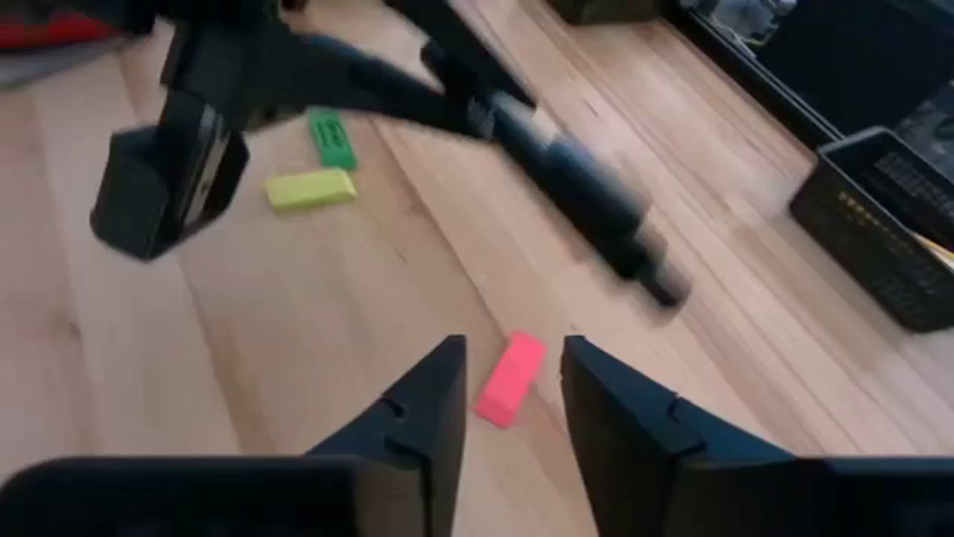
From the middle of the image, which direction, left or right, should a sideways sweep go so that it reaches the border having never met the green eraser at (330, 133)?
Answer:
right
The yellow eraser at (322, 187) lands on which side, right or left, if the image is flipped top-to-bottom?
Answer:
left
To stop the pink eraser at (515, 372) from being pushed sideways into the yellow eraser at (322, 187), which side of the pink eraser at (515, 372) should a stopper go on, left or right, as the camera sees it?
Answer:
left
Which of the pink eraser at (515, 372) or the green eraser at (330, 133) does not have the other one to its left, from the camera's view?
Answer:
the green eraser
